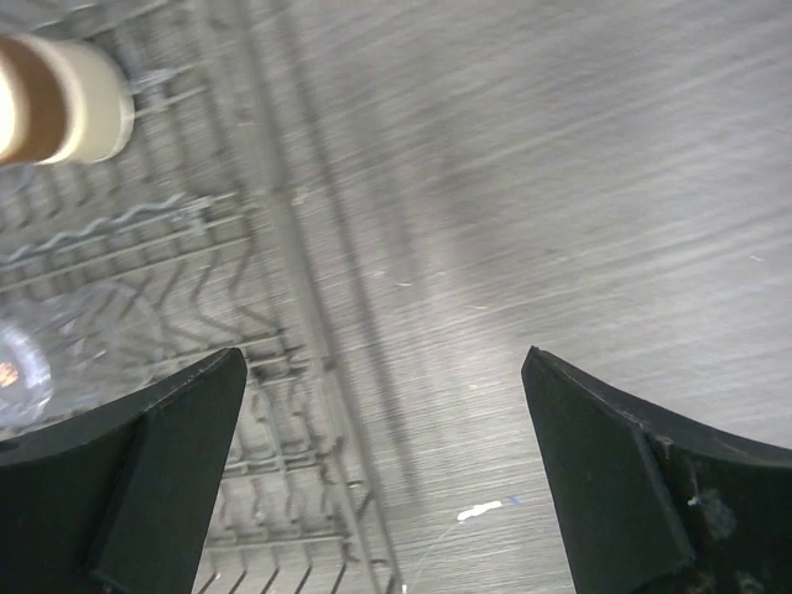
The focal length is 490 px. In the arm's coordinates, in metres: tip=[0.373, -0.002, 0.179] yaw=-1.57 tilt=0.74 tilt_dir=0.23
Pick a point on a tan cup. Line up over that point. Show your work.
Tan cup: at (92, 99)
Going straight down, the gripper lands at: (441, 290)
Gap right in the picture ≈ -0.206 m
Gap up in the picture ≈ 0.118 m
Picture right, in the arm's axes = (cos(yaw), sin(yaw)) = (cos(-1.57), sin(-1.57)) = (0.001, -1.000)
Picture up, in the arm's axes = (-sin(yaw), cos(yaw)) = (1.000, 0.001)
Move = gap right · picture right + gap up · picture up = -0.206 · (0.001, -1.000) + 0.118 · (1.000, 0.001) = (0.118, 0.206) m
New position = tip + move = (0.373, -0.002) + (0.118, 0.206) = (0.491, 0.204) m
Distance to move = √(0.118² + 0.206²) = 0.237 m
Lined up already (within 0.02 m)? 0.237 ≥ 0.02, so no
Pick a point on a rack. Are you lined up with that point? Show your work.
Rack: at (186, 219)
Going straight down, the gripper lands at: (441, 290)
Gap right in the picture ≈ -0.178 m
Gap up in the picture ≈ 0.047 m
Picture right, in the arm's axes = (cos(yaw), sin(yaw)) = (cos(-1.57), sin(-1.57)) = (0.001, -1.000)
Picture up, in the arm's axes = (-sin(yaw), cos(yaw)) = (1.000, 0.001)
Move = gap right · picture right + gap up · picture up = -0.178 · (0.001, -1.000) + 0.047 · (1.000, 0.001) = (0.047, 0.178) m
New position = tip + move = (0.373, -0.002) + (0.047, 0.178) = (0.420, 0.176) m
Distance to move = √(0.047² + 0.178²) = 0.184 m
Lined up (within 0.02 m)? 0.184 ≥ 0.02, so no
